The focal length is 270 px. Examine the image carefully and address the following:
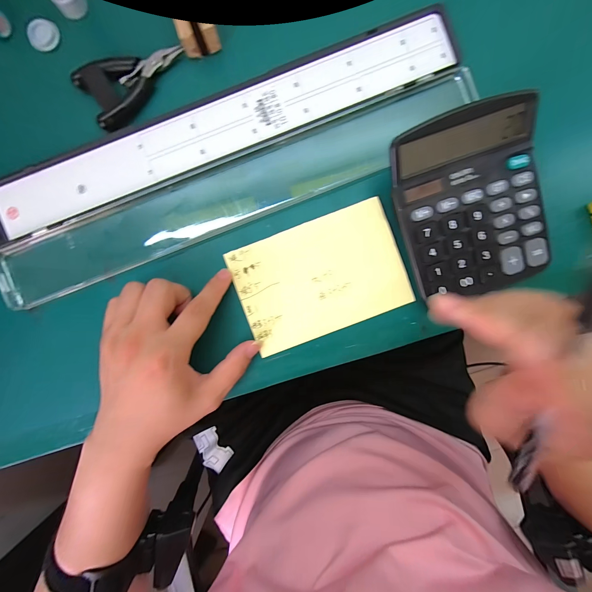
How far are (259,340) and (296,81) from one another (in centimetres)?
23.3

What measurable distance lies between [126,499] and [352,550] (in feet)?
0.62

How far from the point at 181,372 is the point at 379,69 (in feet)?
1.01

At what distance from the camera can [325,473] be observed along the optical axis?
0.28m

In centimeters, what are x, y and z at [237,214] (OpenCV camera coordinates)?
(-5.5, -7.6, 25.6)

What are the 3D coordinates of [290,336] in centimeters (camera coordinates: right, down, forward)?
(-0.5, 3.7, 25.3)

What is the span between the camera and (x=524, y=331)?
0.477ft

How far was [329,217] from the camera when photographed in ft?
0.83

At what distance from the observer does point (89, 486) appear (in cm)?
21.7

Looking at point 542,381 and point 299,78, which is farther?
point 299,78

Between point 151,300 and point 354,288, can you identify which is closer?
point 151,300

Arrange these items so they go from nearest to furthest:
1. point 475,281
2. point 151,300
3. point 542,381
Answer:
point 542,381, point 151,300, point 475,281

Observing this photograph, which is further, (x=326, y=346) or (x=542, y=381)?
(x=326, y=346)

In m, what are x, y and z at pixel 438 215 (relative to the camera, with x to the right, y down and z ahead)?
(0.117, -0.066, 0.226)

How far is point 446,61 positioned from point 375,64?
0.208 ft

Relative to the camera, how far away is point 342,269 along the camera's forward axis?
254 mm

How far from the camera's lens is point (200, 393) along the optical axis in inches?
8.74

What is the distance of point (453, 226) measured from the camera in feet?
0.75

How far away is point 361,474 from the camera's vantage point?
272 millimetres

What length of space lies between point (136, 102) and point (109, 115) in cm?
2.6

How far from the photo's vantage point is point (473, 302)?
16.5cm

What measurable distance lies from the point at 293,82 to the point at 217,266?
176 millimetres

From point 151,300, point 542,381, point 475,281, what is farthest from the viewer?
point 475,281
